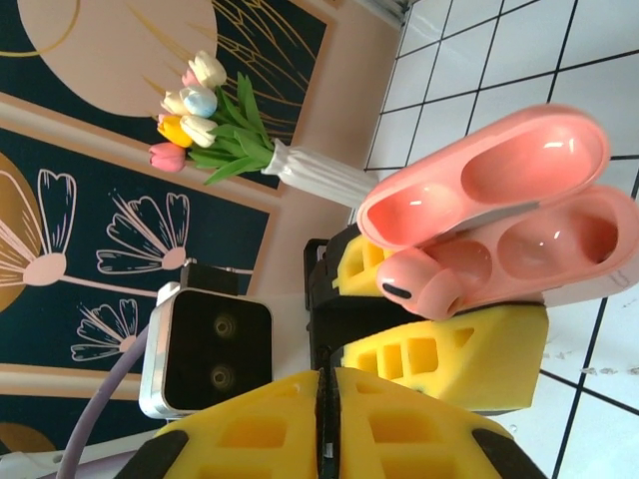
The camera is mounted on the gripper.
Q1. Looking at this photo, what's the depth of the point at x=382, y=388? Measure in centimetres.
A1. 7.7 centimeters

Q2. Looking at this photo, what's the depth of the point at x=600, y=172? Measure in centimetres.
A2. 7.8 centimeters

Q3. Looking at this photo, what's the depth of the point at x=396, y=247? Measure in centimetres.
A3. 11.1 centimeters

Q4. Looking at this photo, what's the depth of the point at x=321, y=293? Measure in centimetres.
A4. 15.8 centimeters

Q5. Looking at this photo, what's the depth of the point at x=595, y=429? Measure in centimetres.
A5. 30.8 centimeters

